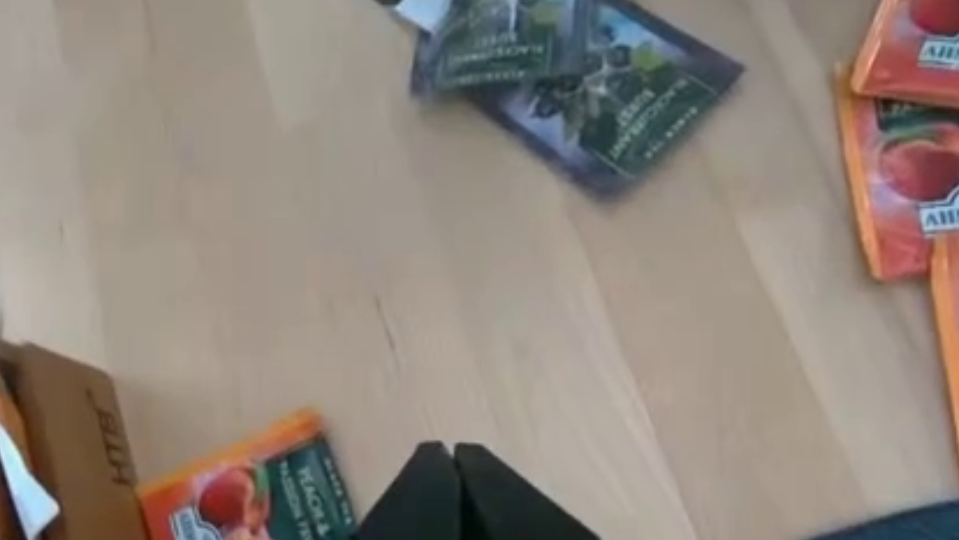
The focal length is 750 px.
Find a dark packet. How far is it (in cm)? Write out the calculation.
Location: (510, 35)
Opposite edges: (441, 26), (587, 26)
Apparent size = 587 - 441 = 146 px
Physical size ≈ 5.5 cm
Depth = focal length · physical size / apparent size = 750 · 5.5 / 146 = 28.3 cm
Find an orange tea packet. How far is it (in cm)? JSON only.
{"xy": [953, 170], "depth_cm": 22.5}
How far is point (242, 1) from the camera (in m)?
0.331
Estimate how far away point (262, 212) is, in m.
0.300
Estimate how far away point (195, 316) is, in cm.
29.7
